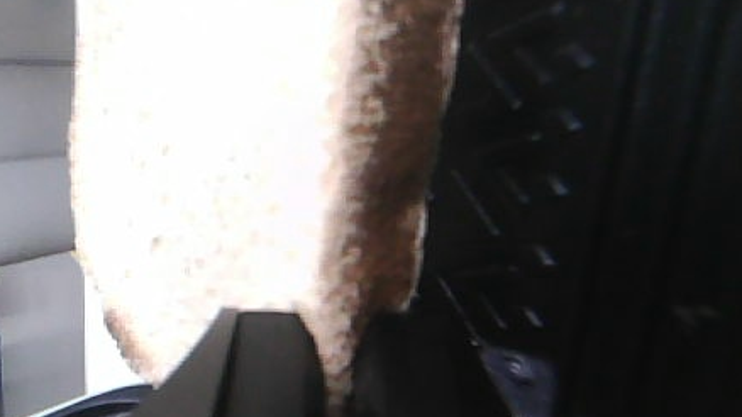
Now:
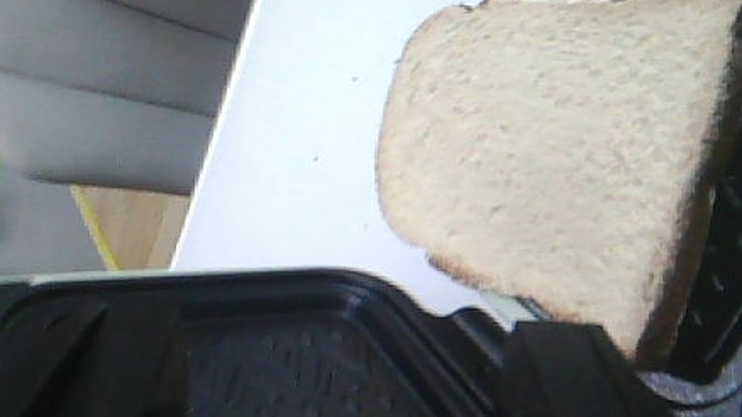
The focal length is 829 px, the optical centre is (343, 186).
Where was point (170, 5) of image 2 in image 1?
[59, 49]
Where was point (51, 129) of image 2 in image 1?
out of view
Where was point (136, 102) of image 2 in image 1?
[56, 159]
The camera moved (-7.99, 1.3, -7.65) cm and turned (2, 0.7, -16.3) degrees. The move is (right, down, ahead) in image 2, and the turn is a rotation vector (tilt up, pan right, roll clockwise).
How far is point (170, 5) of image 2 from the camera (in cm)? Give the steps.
In image 1: (59, 49)
Lens distortion: small
With the camera's turn undone = (59, 49) rotated by (-2, -0.7, 16.3) degrees = (95, 2)
Disparity in x = 95 - 170 = -75 px
Pixels from centre = 95 - 343 = -248 px
Depth = (focal length * move right - pixels from centre * move ahead) / disparity = (829 * (-7.99) - (-248) * (-7.65)) / (-75) = (-6623.71 - 1897.2) / (-75) = -8520.91 / (-75) = 113.6 cm
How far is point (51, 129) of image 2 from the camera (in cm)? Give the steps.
In image 1: out of view, so can't triangulate
Estimated depth: about 110.2 cm
